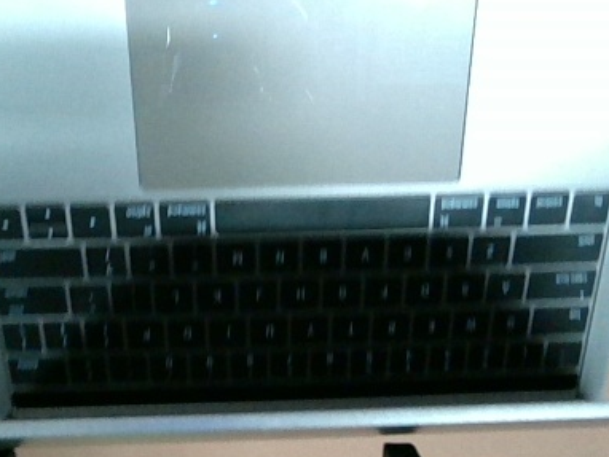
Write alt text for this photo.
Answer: An open silver laptop with black keys, seen upside down from above.
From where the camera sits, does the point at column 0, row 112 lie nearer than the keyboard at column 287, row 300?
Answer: Yes.
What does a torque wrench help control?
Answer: How tightly a bolt is turned
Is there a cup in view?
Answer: No, there is no cup in view.
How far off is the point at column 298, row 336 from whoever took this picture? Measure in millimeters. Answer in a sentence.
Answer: I'd say 287 mm.
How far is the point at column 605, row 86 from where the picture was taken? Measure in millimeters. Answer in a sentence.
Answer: It's roughly 265 mm from the lens.
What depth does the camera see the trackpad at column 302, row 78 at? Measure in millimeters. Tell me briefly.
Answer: Estimated at 248 mm.
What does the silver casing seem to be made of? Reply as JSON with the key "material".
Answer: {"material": "metal"}
